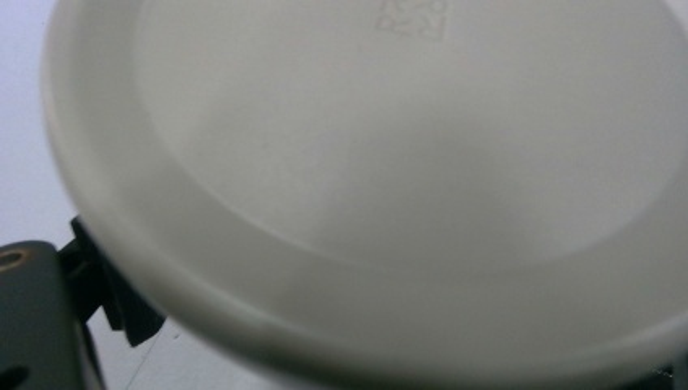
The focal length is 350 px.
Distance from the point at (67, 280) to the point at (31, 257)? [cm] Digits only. 1.0
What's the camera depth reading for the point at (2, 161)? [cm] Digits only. 20.3
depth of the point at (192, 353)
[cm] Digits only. 16.3
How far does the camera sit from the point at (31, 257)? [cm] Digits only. 6.9
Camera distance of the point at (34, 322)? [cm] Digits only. 5.6
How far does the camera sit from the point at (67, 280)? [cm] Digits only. 6.6
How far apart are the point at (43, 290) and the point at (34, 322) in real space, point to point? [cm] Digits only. 0.8
